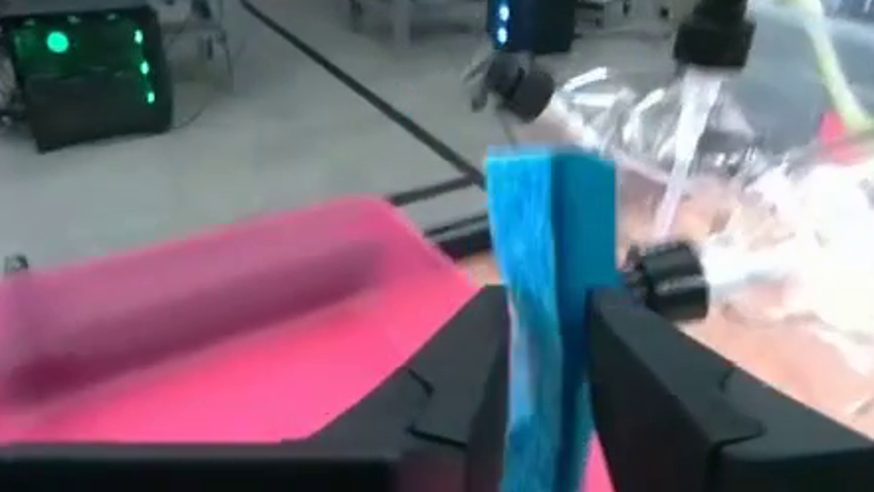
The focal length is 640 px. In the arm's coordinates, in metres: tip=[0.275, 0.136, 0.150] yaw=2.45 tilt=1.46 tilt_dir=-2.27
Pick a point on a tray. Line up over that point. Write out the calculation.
Tray: pixel (153, 342)
Going straight down, the gripper lands at: (551, 318)
Gap right in the picture ≈ -0.164 m
Gap up in the picture ≈ 0.152 m (measured parallel to the ground, though from here the point appears below the landing spot)
Picture right, in the arm's axes = (cos(yaw), sin(yaw)) = (cos(2.45), sin(2.45)) = (-0.770, 0.638)
Picture up, in the arm's axes = (-sin(yaw), cos(yaw)) = (-0.638, -0.770)
Move = gap right × picture right + gap up × picture up = -0.164 × (-0.770, 0.638) + 0.152 × (-0.638, -0.770) = (0.029, -0.222) m
New position = tip + move = (0.275, 0.136) + (0.029, -0.222) = (0.304, -0.086) m
Length of the move = √(0.029² + (-0.222)²) = 0.224 m
Lined up before the move (within 0.02 m)? 0.224 ≥ 0.02, so no
